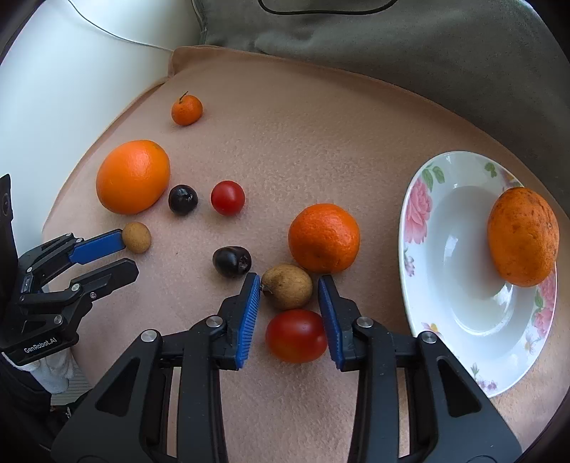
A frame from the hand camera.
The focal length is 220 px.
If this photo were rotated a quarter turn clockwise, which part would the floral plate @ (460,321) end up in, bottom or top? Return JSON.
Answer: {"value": "bottom"}
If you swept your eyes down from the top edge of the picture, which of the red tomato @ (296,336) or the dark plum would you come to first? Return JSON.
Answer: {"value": "the dark plum"}
